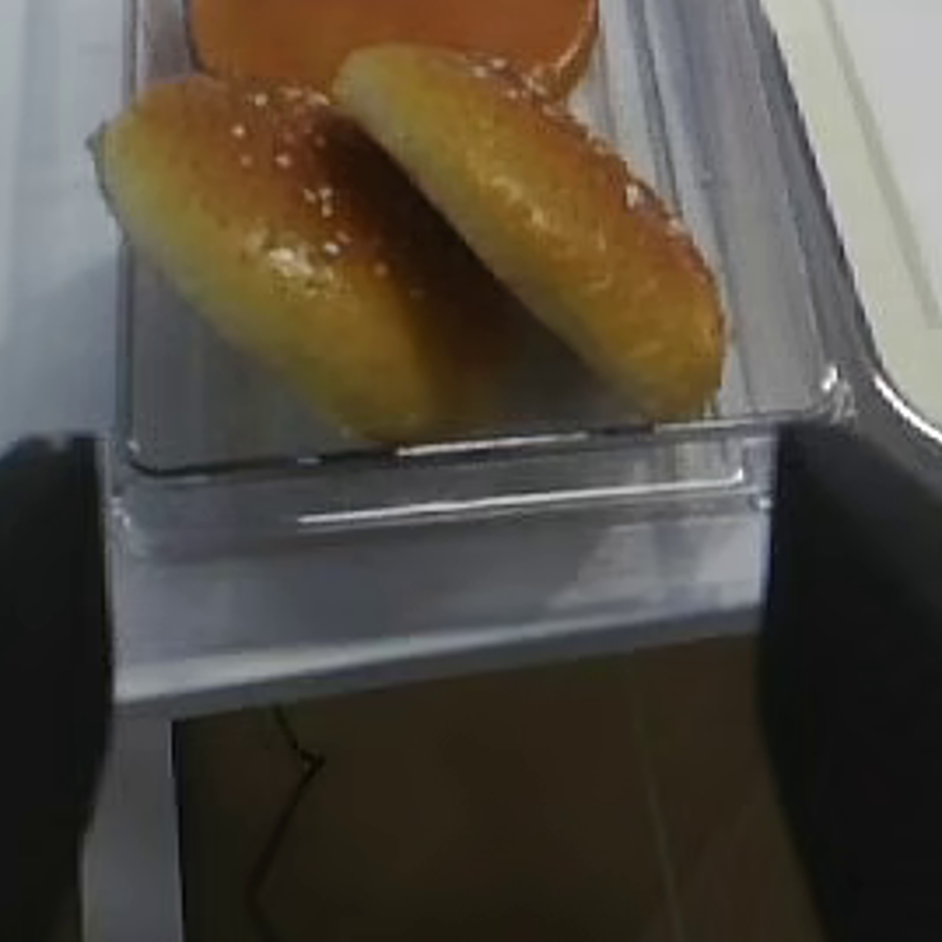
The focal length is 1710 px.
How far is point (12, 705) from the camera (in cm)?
9.8
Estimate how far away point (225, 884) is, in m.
1.087
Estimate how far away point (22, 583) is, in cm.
9.9
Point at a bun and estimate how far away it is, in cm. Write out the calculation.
Pixel: (544, 204)
Edges: (387, 47), (721, 381)
Apparent size = sqrt((721 - 387)^2 + (381 - 47)^2) = 472 px
Physical size ≈ 8.6 cm
Depth = focal length * physical size / apparent size = 1710 * 8.6 / 472 = 31.2 cm
